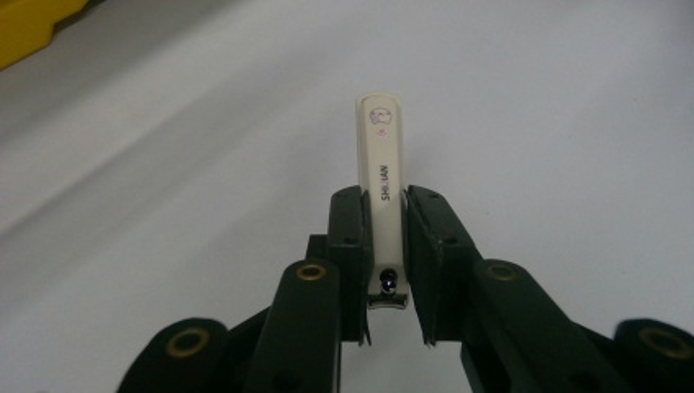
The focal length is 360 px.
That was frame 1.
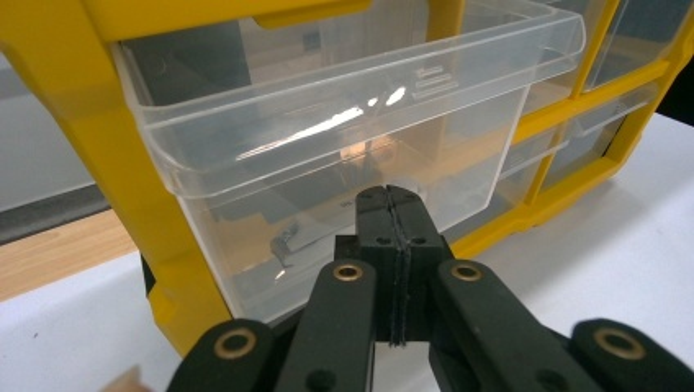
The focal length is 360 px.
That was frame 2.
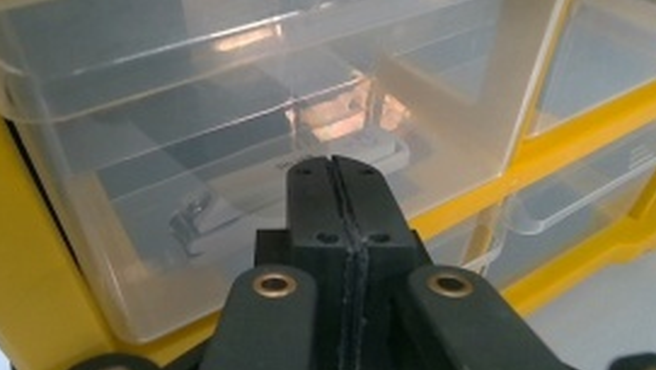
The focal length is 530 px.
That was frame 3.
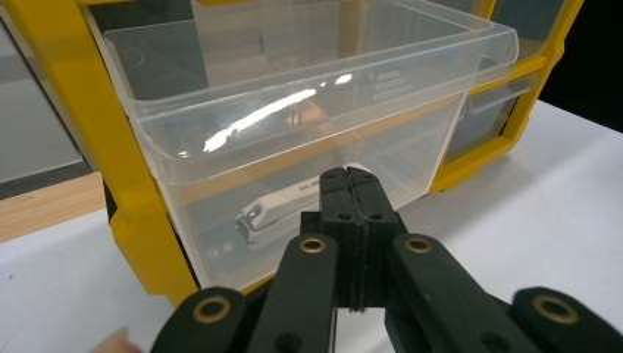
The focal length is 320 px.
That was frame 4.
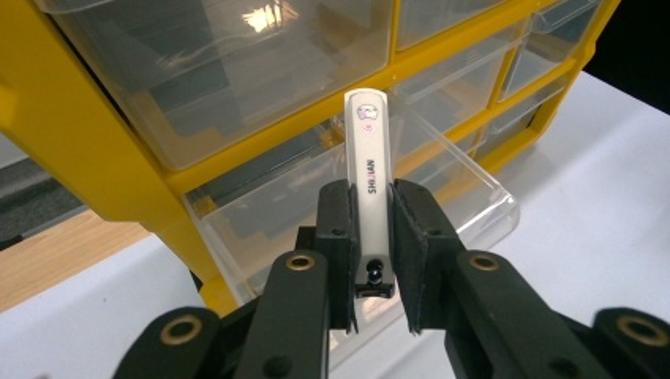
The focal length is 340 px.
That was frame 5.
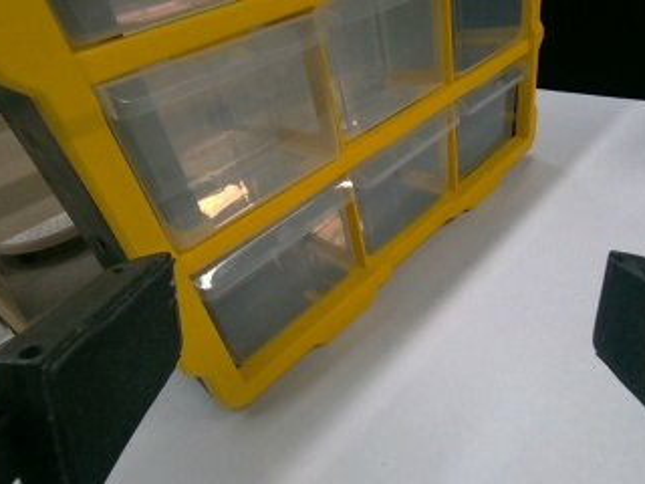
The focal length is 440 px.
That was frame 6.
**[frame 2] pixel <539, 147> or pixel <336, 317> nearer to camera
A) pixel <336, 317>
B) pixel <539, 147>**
A

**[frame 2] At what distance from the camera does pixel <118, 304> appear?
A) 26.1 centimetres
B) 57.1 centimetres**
A

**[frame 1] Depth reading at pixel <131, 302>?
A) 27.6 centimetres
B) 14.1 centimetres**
B

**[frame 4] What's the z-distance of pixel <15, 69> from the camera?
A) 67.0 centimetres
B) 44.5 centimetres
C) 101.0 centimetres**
C

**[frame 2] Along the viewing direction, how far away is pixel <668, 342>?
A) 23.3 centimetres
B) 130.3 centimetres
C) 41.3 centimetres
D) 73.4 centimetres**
A

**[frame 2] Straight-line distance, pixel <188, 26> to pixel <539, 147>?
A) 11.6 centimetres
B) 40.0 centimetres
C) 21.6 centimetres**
C

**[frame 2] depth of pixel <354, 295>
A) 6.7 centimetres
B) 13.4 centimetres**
A

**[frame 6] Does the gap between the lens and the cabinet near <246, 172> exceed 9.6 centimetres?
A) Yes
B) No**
A

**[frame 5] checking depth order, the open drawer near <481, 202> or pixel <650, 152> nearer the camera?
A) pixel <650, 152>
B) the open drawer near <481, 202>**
B

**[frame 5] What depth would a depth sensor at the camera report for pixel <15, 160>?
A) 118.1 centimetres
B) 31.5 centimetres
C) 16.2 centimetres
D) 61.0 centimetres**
A

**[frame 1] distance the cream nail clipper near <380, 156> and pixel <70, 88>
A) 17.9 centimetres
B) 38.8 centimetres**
A

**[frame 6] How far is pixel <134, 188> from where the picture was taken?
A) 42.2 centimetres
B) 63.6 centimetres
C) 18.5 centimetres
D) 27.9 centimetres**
C

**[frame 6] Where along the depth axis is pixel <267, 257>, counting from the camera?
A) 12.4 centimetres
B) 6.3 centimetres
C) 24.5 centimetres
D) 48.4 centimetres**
C

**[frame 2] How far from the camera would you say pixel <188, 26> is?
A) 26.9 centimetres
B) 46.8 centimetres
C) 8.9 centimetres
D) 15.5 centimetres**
C

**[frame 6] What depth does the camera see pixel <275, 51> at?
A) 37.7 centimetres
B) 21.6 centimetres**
B

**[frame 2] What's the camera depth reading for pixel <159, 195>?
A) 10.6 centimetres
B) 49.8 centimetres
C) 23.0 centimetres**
A

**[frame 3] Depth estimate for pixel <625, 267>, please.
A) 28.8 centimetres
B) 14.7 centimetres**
A

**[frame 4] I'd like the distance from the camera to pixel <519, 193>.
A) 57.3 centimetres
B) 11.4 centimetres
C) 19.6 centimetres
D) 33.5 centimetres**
D

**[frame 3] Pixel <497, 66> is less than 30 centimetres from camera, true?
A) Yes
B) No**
A

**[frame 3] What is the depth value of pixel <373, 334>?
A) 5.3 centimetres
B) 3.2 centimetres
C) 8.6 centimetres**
C

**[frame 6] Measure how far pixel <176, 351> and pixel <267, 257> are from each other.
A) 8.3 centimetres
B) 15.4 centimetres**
B

